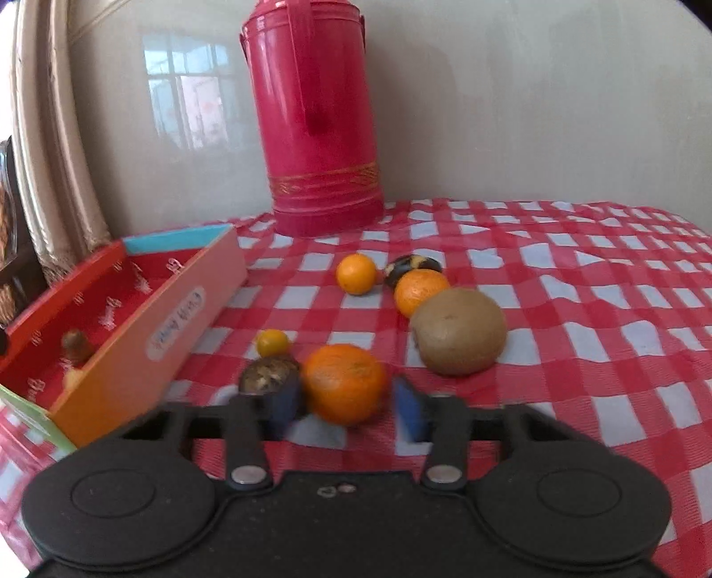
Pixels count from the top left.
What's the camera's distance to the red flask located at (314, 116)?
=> 12.2 inches
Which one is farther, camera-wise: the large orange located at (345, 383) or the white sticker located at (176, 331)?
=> The white sticker
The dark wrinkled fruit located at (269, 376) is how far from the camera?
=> 6.6 inches
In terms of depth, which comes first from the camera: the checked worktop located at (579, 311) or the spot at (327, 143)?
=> The checked worktop located at (579, 311)
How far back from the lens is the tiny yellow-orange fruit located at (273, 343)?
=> 8.2 inches
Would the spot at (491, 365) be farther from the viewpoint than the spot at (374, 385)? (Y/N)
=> Y
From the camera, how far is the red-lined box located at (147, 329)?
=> 7.2 inches
